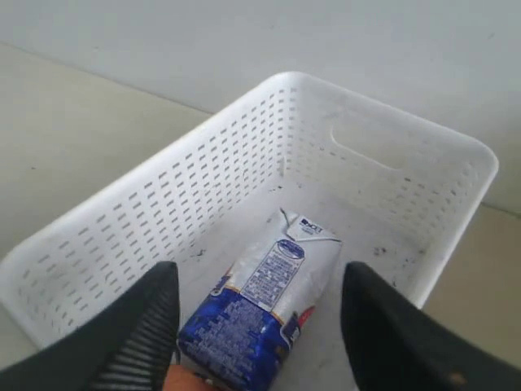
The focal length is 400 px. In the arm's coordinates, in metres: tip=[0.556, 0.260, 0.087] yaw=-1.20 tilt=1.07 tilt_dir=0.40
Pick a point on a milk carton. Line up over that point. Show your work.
Milk carton: pixel (260, 306)
Where the gripper would land: (266, 370)
Offset right in the image ≈ -0.002 m
Offset up in the image ≈ 0.027 m
Image right, in the arm's axes = (cos(yaw), sin(yaw)) = (cos(-1.20), sin(-1.20)) = (0.362, -0.932)
Image up, in the arm's axes = (-sin(yaw), cos(yaw)) = (0.932, 0.362)
Move = offset right * image right + offset up * image up = -0.002 * (0.362, -0.932) + 0.027 * (0.932, 0.362) = (0.024, 0.012) m
Target = tip + move = (0.556, 0.260) + (0.024, 0.012) = (0.580, 0.272) m
Distance to move = sqrt(0.024^2 + 0.012^2) = 0.027 m
Lined up before moving (within 0.02 m)? 0.027 >= 0.02, so no
